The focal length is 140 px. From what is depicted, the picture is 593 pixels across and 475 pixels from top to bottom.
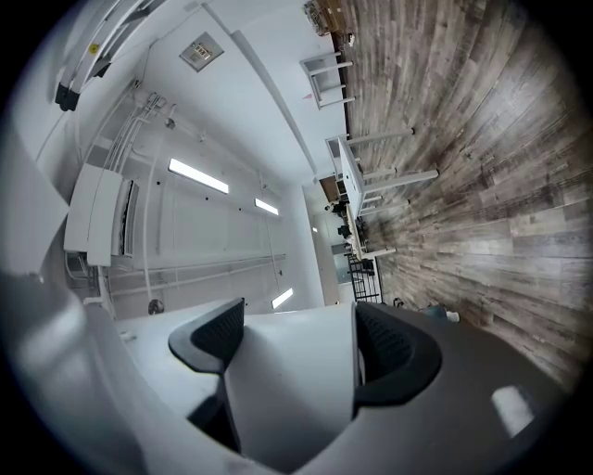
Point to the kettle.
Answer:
(287, 391)

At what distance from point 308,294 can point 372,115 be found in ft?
17.90

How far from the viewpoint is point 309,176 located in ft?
16.93

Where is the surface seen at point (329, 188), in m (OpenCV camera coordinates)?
(1.464, -2.197, 6.515)

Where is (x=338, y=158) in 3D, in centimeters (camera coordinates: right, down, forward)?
(134.7, -259.0, 434.8)

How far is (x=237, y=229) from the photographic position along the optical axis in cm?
335.2

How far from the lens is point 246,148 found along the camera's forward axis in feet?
10.30

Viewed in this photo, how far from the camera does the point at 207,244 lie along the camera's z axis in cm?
243.4

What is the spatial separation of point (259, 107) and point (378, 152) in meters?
2.36

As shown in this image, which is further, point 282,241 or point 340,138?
point 282,241

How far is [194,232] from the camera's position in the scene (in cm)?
220.4

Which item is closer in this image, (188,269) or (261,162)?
(188,269)

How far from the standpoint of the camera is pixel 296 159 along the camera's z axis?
3.99 m

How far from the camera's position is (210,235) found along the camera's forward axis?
256.1 centimetres

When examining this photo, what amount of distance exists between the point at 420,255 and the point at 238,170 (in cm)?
436.3

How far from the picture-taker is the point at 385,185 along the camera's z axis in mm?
930

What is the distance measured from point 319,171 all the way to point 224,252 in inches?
168.22

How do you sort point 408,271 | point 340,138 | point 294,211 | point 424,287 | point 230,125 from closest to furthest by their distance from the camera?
point 340,138 < point 424,287 < point 408,271 < point 230,125 < point 294,211
